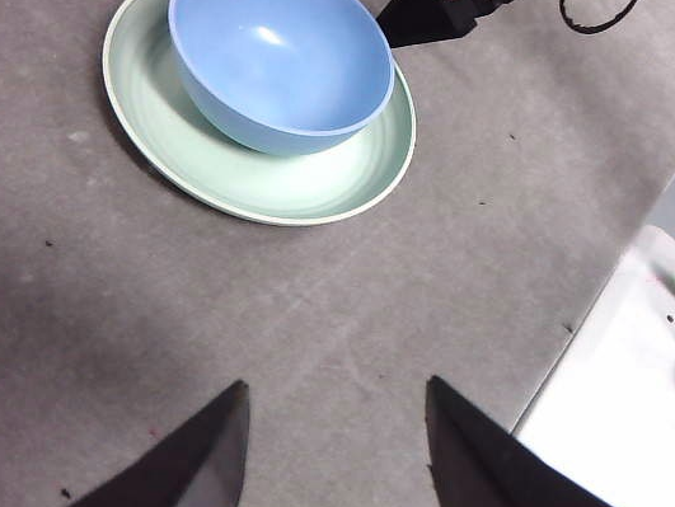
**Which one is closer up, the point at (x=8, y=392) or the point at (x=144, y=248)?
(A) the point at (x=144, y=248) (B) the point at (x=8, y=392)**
B

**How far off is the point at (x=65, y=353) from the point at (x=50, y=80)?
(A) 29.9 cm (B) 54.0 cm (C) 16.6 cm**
C

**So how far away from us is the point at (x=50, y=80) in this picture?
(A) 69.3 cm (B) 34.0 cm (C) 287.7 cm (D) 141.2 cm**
B

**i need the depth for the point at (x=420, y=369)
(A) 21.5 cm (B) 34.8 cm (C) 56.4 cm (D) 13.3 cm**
B

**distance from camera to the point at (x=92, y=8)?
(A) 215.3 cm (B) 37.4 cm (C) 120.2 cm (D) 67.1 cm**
B

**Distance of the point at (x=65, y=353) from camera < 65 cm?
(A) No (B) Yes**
B

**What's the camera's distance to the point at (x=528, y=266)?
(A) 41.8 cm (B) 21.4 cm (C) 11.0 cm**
A

